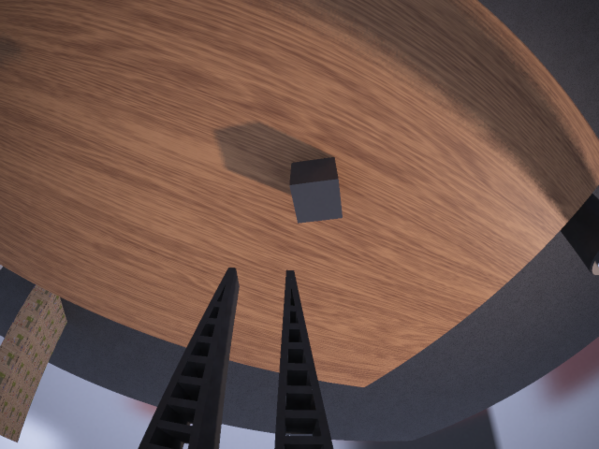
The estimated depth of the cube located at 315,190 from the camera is 8.9 in.
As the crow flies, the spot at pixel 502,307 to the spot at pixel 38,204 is 95.9 in.
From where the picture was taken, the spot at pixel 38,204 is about 11.1 in away.
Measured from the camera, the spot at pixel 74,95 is 8.2 in away.
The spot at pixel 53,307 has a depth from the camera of 71.7 in.
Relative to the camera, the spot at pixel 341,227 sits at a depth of 11.6 in.
